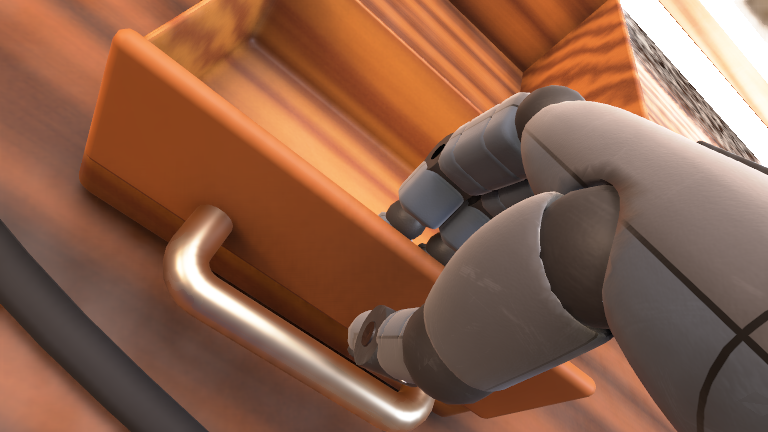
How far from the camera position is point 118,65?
0.410ft

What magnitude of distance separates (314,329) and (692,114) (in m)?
1.225

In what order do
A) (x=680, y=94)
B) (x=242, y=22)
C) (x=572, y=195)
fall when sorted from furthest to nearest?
(x=680, y=94), (x=242, y=22), (x=572, y=195)

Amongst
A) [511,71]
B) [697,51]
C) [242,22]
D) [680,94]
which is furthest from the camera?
[697,51]

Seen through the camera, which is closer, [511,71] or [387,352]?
[387,352]

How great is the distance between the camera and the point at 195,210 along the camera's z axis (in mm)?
156

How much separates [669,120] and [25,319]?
41.89 inches

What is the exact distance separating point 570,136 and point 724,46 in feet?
3.648

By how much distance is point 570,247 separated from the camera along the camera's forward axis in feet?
0.222

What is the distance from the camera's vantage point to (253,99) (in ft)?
0.865

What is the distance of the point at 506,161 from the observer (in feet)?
0.400

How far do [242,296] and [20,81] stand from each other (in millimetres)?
147

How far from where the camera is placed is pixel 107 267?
0.182 meters

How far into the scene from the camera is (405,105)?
28.7cm

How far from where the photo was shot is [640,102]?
311mm

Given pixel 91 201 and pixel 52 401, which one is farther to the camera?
pixel 91 201

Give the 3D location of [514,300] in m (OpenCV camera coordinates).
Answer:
(0.021, 0.014, 0.073)

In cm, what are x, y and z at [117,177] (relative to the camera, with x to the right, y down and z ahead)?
(-10.1, -1.5, 17.3)

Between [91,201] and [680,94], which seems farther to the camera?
[680,94]

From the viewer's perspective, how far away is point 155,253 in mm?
196

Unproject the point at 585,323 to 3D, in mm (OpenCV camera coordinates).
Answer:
(32, 17, 73)

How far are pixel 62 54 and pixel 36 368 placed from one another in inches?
5.67

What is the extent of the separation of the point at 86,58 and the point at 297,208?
15.7 centimetres
